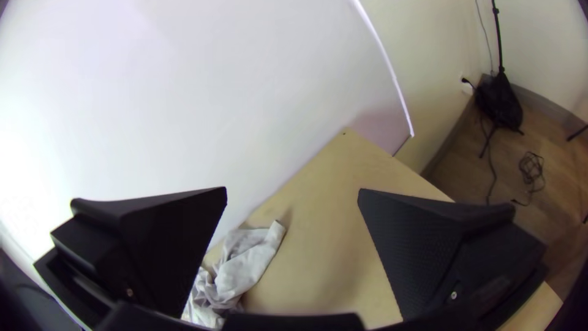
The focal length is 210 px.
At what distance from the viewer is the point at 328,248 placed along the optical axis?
15.04 inches

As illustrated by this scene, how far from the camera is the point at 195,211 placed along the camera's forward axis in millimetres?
75

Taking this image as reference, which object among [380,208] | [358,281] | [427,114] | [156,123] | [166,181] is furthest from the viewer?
[427,114]

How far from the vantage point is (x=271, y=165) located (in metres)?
0.593

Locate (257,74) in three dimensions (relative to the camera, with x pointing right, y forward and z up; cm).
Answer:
(-8.4, 48.1, 15.6)

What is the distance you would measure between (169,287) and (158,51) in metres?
0.466

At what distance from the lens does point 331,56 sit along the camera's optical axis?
0.540 meters

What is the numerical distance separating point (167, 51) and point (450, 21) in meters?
1.175

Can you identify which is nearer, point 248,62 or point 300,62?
point 248,62

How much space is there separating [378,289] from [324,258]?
131mm

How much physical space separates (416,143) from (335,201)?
2.206 ft

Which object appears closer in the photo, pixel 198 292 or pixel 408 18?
pixel 198 292

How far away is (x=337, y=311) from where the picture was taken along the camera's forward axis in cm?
27.9

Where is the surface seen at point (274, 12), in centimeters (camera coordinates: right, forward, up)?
(-4.5, 43.5, 30.3)

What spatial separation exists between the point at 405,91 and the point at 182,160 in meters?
0.787

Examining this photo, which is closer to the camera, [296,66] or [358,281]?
[358,281]

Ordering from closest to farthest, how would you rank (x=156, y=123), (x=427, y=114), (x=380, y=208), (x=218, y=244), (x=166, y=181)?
(x=380, y=208) → (x=156, y=123) → (x=166, y=181) → (x=218, y=244) → (x=427, y=114)

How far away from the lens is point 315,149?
2.080 feet

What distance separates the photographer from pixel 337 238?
0.386 metres

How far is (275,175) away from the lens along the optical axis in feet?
2.002

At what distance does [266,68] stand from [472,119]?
4.732ft

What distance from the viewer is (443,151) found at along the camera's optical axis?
1.074 metres

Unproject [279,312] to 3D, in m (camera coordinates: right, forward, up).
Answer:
(-0.028, 0.332, -0.365)
